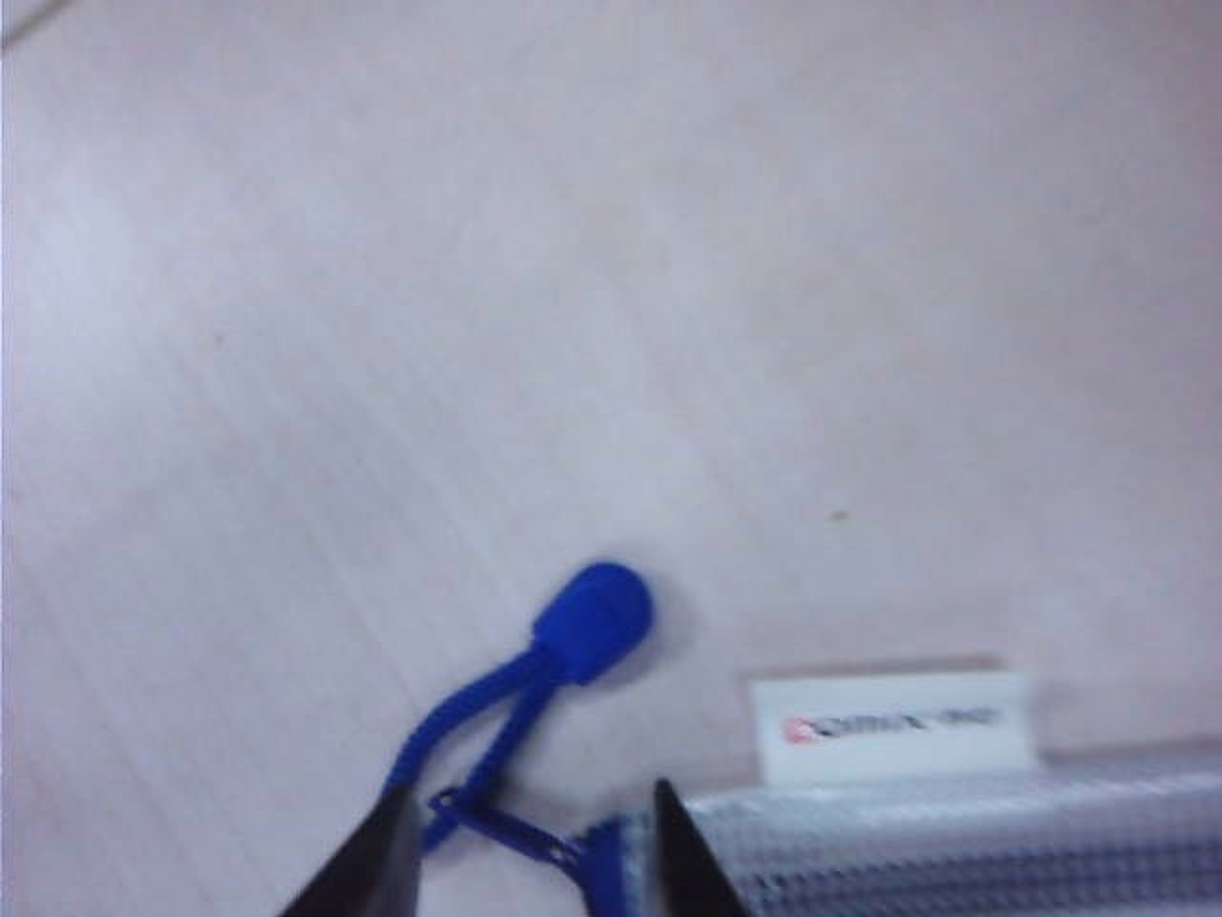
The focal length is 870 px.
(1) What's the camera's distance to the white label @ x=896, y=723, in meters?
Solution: 0.133 m
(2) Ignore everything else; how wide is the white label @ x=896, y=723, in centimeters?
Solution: 1.6 cm
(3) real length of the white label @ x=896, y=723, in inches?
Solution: 1.6 in
